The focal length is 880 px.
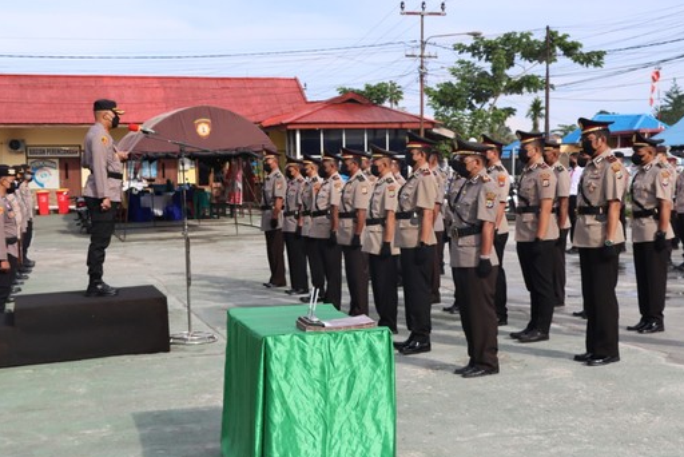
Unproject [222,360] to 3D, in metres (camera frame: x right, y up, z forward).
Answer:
(-1.02, -1.12, 7.51)

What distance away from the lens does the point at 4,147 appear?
115 feet

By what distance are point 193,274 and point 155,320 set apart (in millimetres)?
6307

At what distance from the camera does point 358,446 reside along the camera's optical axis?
14.0 feet

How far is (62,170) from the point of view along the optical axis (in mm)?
35567

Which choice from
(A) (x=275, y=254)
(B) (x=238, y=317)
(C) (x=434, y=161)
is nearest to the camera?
(B) (x=238, y=317)

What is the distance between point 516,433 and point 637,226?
4.30 meters

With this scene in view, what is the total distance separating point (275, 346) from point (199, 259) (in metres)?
12.5

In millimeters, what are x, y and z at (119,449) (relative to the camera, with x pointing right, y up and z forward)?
(-1276, -1268, 5074)

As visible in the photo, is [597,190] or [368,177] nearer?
[597,190]

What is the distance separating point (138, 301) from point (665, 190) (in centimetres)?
517

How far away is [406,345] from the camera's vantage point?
7.76 metres

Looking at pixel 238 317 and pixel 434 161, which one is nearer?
pixel 238 317

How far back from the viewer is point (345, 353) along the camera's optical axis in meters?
4.26

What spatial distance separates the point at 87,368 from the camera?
7.27m

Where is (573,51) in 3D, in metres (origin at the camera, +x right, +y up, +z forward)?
(11.70, 8.93, 44.64)

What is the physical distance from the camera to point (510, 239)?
19726mm

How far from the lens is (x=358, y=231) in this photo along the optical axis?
360 inches

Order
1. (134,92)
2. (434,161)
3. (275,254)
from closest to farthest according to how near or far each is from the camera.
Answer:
(434,161) < (275,254) < (134,92)

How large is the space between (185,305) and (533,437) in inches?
251

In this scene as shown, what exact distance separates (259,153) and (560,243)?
14476 mm

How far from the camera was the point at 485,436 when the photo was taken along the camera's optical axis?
520cm

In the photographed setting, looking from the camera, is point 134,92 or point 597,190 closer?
point 597,190
